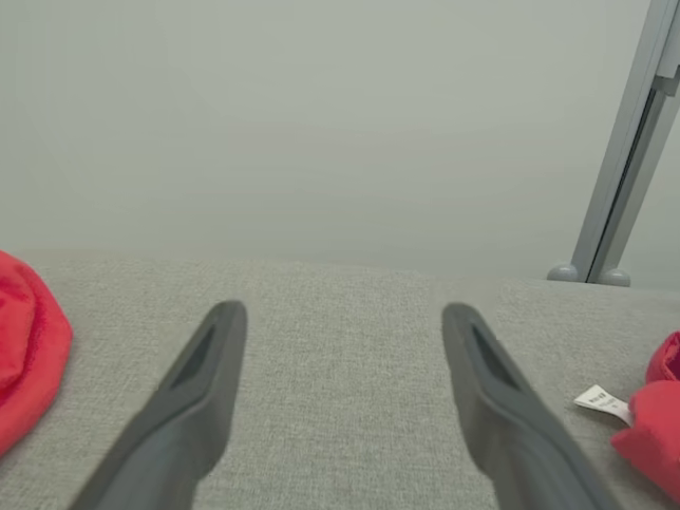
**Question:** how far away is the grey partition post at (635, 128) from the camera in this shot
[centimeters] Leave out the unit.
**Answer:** 60.6

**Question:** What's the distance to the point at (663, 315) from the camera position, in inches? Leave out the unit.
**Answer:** 13.7

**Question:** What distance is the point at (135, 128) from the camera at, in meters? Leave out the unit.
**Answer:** 0.666

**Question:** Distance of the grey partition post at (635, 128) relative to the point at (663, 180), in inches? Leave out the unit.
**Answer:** 3.1

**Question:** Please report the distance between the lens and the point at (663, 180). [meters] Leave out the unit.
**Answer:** 0.625

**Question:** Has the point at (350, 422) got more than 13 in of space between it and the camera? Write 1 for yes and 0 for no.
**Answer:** 0

